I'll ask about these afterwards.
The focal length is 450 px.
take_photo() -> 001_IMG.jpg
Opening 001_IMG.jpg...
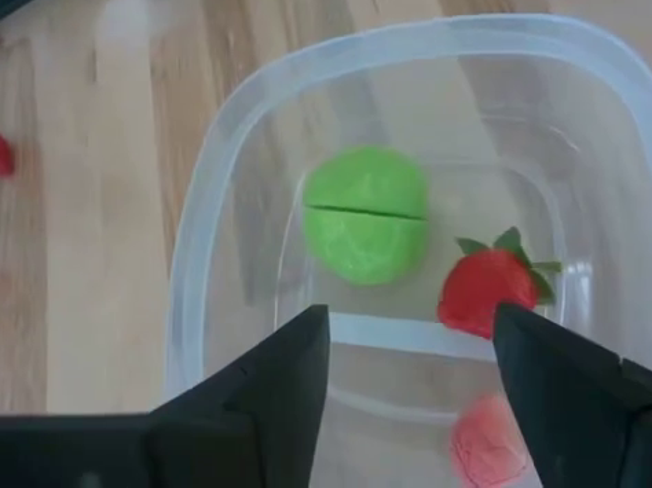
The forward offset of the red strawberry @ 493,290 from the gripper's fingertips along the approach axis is four centimetres.
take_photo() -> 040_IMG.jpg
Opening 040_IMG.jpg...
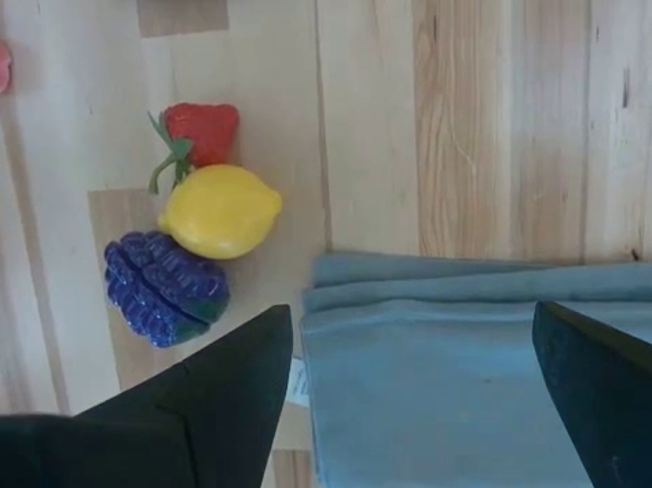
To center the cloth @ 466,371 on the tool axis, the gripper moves four centimetres to the right and eight centimetres down.
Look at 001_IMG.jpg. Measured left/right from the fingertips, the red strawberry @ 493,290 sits three centimetres to the right.
